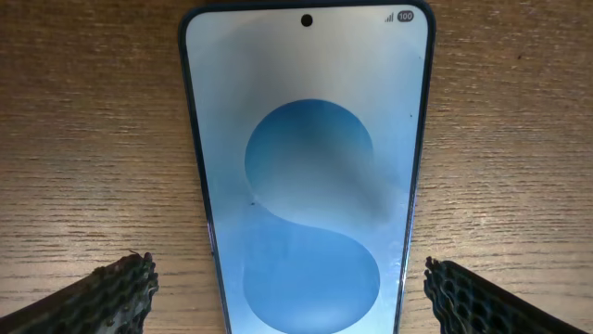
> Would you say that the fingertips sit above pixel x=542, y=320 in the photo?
Yes.
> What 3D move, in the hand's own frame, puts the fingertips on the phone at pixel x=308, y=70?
It needs 0 centimeters to the right, 6 centimeters up and 2 centimeters forward.
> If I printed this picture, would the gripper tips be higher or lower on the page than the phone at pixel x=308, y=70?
The gripper tips are lower in the picture.
